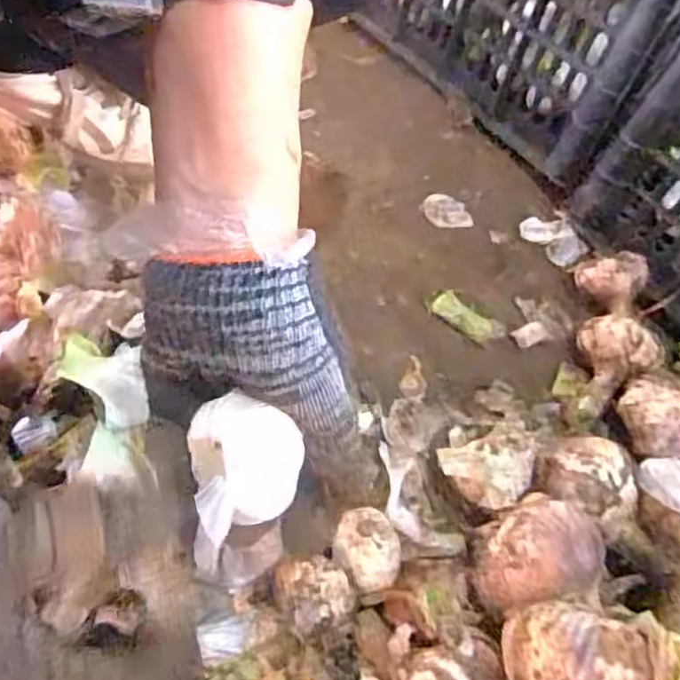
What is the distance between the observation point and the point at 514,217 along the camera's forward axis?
59.3 cm

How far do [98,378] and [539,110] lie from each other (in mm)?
437

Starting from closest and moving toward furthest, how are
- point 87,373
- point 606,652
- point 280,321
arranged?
1. point 280,321
2. point 606,652
3. point 87,373

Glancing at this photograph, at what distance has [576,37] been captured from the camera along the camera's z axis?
547 mm

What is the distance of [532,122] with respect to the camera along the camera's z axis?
60.9 centimetres

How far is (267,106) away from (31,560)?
16.8 centimetres

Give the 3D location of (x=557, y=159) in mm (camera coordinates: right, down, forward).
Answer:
(183, -156, 596)

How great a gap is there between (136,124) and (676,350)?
447 millimetres

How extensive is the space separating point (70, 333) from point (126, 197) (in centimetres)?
14.5

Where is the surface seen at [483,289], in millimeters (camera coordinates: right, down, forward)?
(109, -41, 547)

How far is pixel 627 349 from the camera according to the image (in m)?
0.50

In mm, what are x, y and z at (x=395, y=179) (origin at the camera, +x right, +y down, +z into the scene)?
(46, -137, 579)

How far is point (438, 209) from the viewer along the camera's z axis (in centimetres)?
57.2

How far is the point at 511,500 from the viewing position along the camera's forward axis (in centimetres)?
42.2

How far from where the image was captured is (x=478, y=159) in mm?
620

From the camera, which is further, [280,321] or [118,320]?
[118,320]

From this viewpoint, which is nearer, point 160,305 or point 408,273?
point 160,305

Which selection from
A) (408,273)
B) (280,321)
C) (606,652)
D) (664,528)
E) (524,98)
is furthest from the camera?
(524,98)

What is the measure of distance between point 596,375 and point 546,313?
0.207ft

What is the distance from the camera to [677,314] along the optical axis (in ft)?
1.89

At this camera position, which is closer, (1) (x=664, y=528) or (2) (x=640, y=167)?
(1) (x=664, y=528)

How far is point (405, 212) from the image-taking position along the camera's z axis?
1.840 ft

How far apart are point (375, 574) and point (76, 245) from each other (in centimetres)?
28.2
